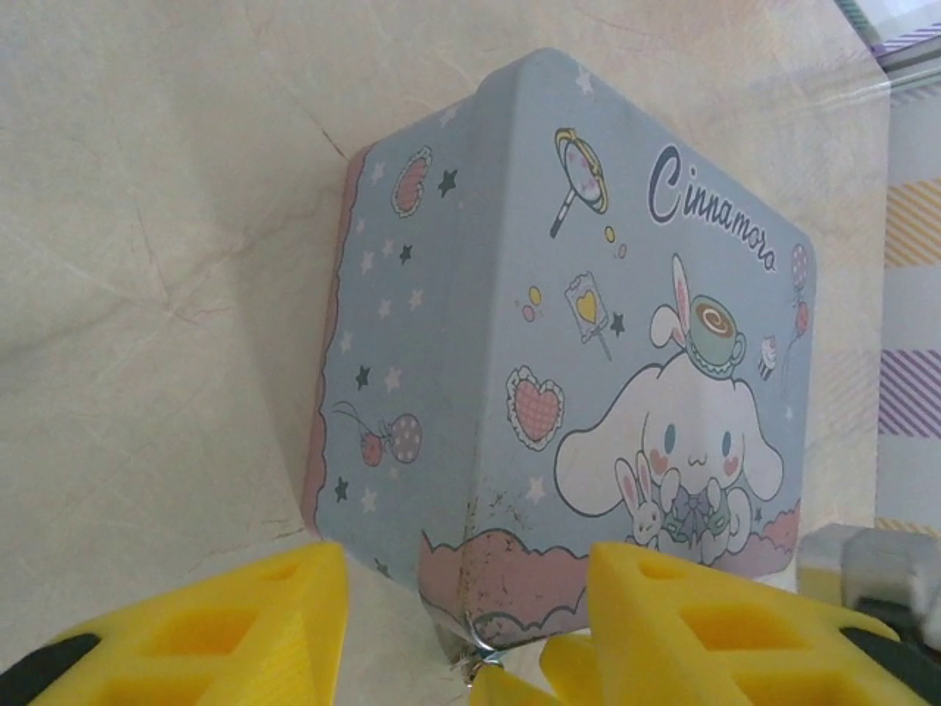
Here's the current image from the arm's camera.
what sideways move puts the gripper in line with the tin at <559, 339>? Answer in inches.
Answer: right: 0.8 inches
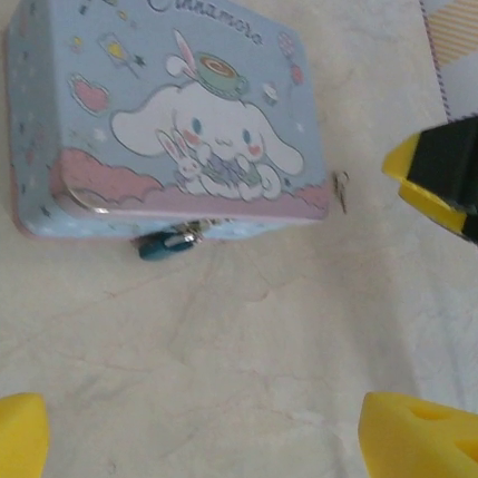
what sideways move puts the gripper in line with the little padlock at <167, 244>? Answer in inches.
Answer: left: 0.7 inches
